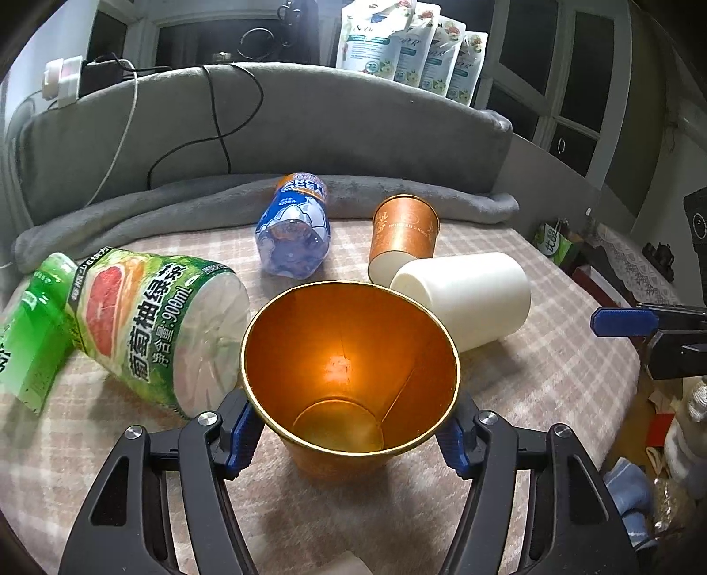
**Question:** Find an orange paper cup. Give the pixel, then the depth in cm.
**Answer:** (349, 367), 13.0 cm

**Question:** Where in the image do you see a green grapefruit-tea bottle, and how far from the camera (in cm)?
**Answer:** (155, 323), 8.7 cm

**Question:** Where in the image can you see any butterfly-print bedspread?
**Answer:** I don't see any butterfly-print bedspread in this image.

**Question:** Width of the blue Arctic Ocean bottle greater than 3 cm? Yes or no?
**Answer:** Yes.

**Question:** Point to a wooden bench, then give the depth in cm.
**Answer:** I can't find the wooden bench in this picture.

